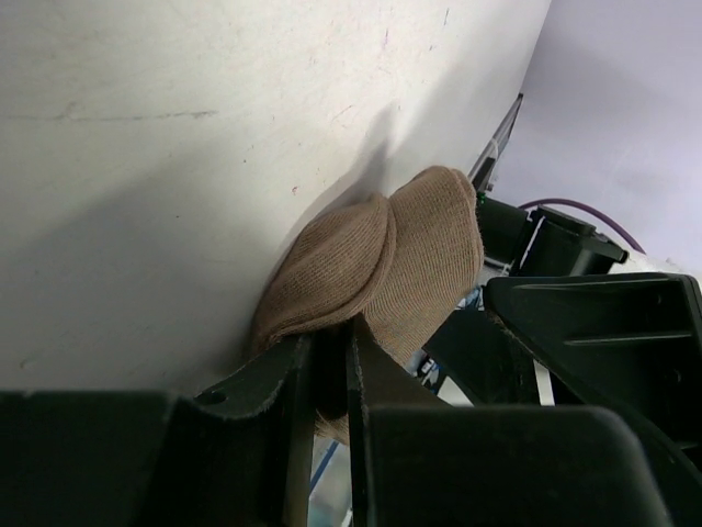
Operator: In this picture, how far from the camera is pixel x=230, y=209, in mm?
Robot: roughly 94mm
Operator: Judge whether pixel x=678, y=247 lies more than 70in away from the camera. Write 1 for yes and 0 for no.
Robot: 0
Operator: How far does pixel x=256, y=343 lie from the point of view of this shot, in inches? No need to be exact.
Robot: roughly 5in
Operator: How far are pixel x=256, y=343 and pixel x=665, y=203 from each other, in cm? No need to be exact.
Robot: roughly 74cm
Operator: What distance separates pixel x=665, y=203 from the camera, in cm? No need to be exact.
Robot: roughly 65cm
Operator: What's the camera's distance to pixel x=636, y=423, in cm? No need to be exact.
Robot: roughly 15cm
